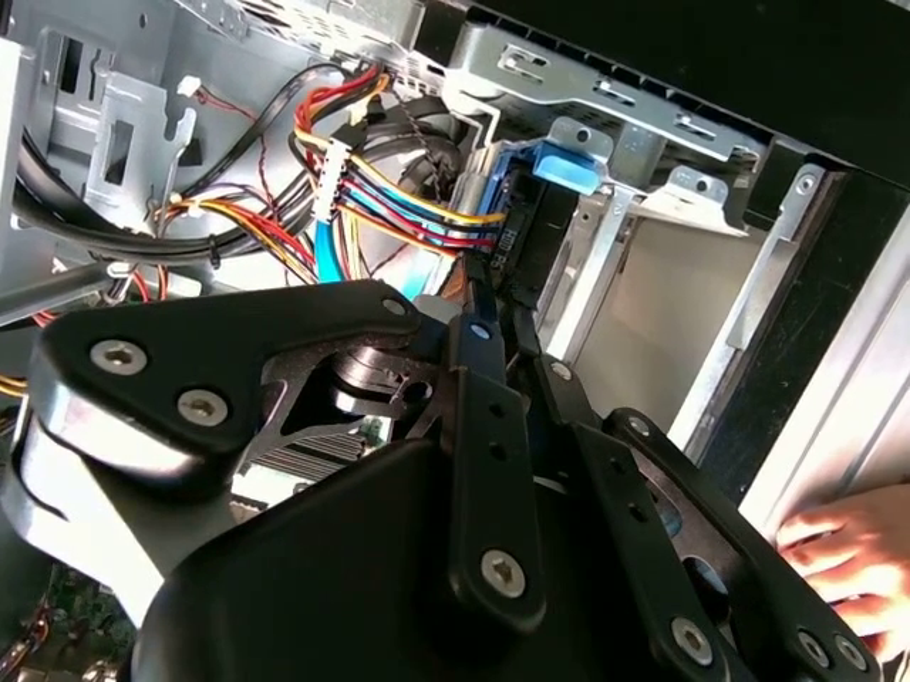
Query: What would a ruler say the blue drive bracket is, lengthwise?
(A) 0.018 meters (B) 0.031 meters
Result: (A) 0.018 meters
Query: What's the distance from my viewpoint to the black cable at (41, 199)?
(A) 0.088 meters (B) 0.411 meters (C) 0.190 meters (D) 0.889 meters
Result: (C) 0.190 meters
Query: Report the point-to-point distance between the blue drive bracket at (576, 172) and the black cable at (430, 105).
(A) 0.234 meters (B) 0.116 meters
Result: (B) 0.116 meters
